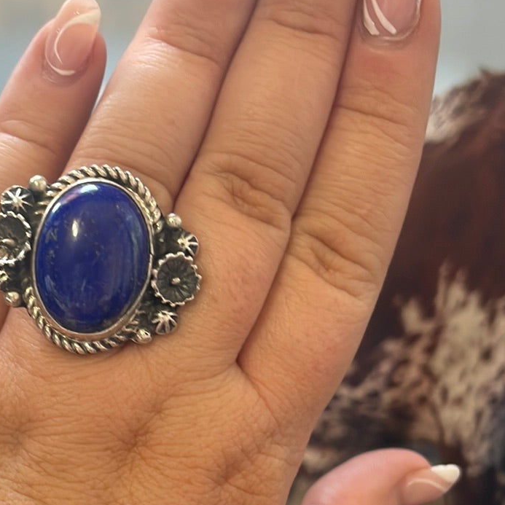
Width of the oval lapis stone please. I need it in cm. Round it. Tell me briefly. -> Probably around 2 cm.
